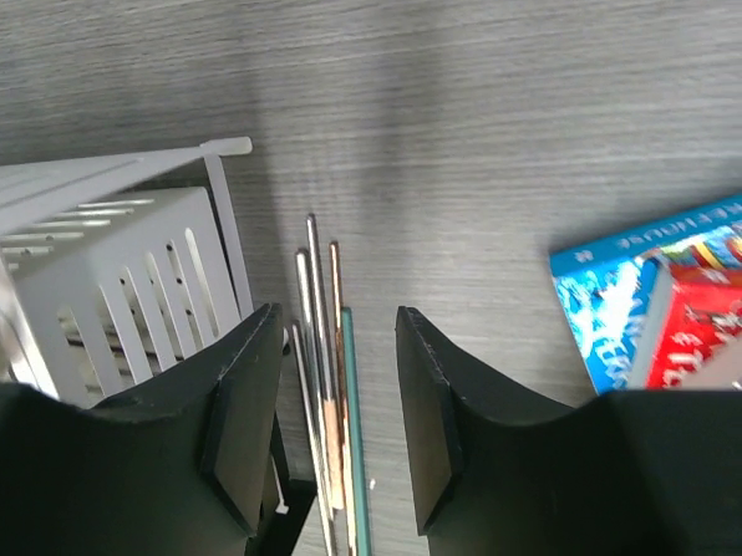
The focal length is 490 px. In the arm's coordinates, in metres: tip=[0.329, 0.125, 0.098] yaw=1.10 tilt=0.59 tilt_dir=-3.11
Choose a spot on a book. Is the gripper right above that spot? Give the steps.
Book: at (696, 301)
Where the gripper would land: (393, 236)
Offset right in the picture ≈ 0.109 m
Offset up in the picture ≈ 0.003 m
Picture right, in the arm's axes = (cos(yaw), sin(yaw)) = (cos(1.10), sin(1.10)) = (0.454, 0.891)
Picture up, in the arm's axes = (-sin(yaw), cos(yaw)) = (-0.891, 0.454)
Move = offset right × picture right + offset up × picture up = 0.109 × (0.454, 0.891) + 0.003 × (-0.891, 0.454) = (0.047, 0.098) m
New position = tip + move = (0.329, 0.125) + (0.047, 0.098) = (0.376, 0.223) m
Length of the move = √(0.047² + 0.098²) = 0.109 m
Lined up (within 0.02 m)? 0.109 ≥ 0.02, so no
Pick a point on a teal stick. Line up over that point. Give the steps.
Teal stick: at (356, 434)
Where the gripper would land: (393, 236)
Offset right in the picture ≈ -0.017 m
Offset up in the picture ≈ -0.120 m
Picture right, in the arm's axes = (cos(yaw), sin(yaw)) = (cos(1.10), sin(1.10)) = (0.454, 0.891)
Picture up, in the arm's axes = (-sin(yaw), cos(yaw)) = (-0.891, 0.454)
Move = offset right × picture right + offset up × picture up = -0.017 × (0.454, 0.891) + (-0.120) × (-0.891, 0.454) = (0.099, -0.070) m
New position = tip + move = (0.329, 0.125) + (0.099, -0.070) = (0.428, 0.055) m
Length of the move = √(0.099² + (-0.070)²) = 0.121 m
Lined up to begin with (within 0.02 m)? 0.121 ≥ 0.02, so no
